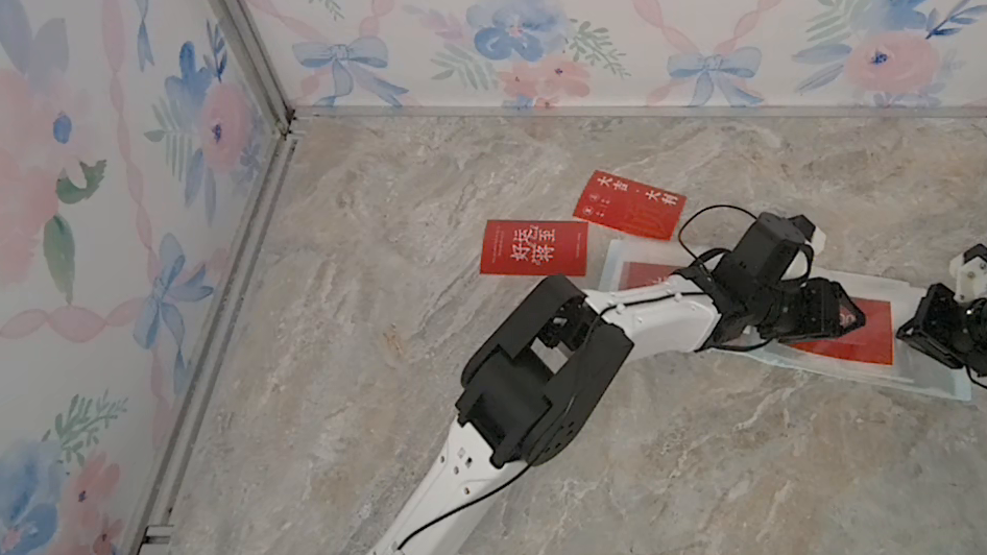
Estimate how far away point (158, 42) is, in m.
0.931
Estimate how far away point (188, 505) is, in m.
0.859
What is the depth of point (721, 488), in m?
0.868
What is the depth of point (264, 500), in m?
0.860
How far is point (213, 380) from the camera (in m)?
0.971
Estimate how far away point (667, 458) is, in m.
0.889
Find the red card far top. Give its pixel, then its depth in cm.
(606, 199), 111.5 cm
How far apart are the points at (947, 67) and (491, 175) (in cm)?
71.9
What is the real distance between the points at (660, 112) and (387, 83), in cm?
43.5
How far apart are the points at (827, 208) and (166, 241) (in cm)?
87.7
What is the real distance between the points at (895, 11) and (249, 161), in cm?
99.2
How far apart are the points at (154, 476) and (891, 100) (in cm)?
115.7
